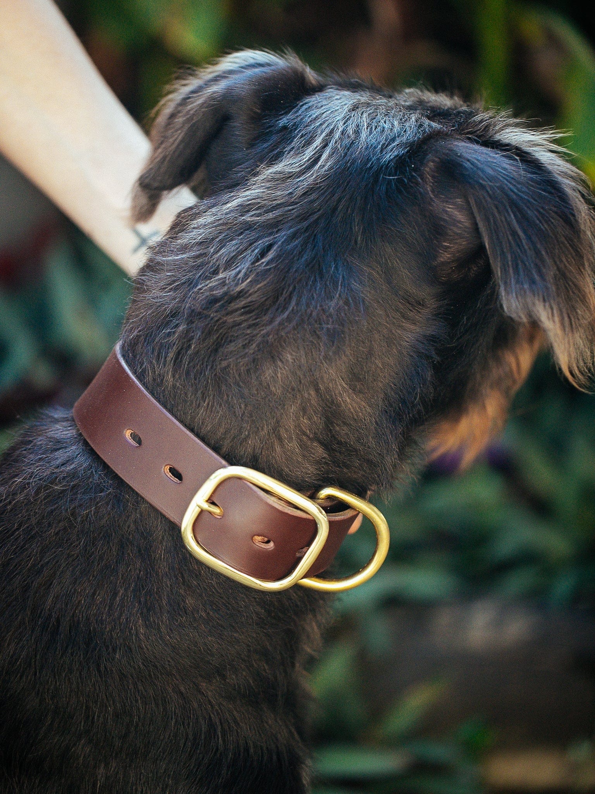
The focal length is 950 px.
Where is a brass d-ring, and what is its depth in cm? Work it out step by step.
Position in the image: (377, 552)
Edge pixels: (344, 589), (364, 499)
Size in the image = sqrt((364 - 344)^2 + (589 - 499)^2) = 92 px
True size: about 3.5 cm
Depth = focal length * true size / size in the image = 950 * 3.5 / 92 = 36.1 cm
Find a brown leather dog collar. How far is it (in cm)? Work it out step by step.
Position in the image: (183, 455)
Edge pixels: (83, 395), (319, 572)
Size in the image = sqrt((319 - 83)^2 + (572 - 395)^2) = 295 px
True size: about 10.9 cm
Depth = focal length * true size / size in the image = 950 * 10.9 / 295 = 35.1 cm
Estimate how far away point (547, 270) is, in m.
0.33
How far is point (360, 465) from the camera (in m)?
0.37
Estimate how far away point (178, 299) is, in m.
0.37
